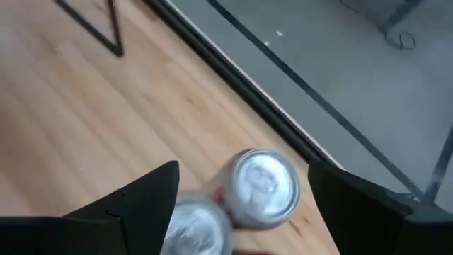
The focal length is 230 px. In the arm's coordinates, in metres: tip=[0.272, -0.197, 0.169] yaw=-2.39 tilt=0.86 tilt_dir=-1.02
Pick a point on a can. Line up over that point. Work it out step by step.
Can: pixel (257, 185)
Where the gripper would land: (218, 195)
Error right in the picture ~ 0.027 m
Error up in the picture ~ 0.007 m
Picture right, in the arm's axes = (cos(yaw), sin(yaw)) = (cos(-2.39), sin(-2.39)) = (-0.731, -0.683)
Picture up, in the arm's axes = (-sin(yaw), cos(yaw)) = (0.683, -0.731)
Move = error right * picture right + error up * picture up = 0.027 * (-0.731, -0.683) + 0.007 * (0.683, -0.731) = (-0.015, -0.024) m
Goal = tip + move = (0.272, -0.197) + (-0.015, -0.024) = (0.257, -0.221) m
Distance to move = sqrt((-0.015)**2 + (-0.024)**2) = 0.028 m
Already lined up (within 0.02 m)? 0.028 >= 0.02, so no
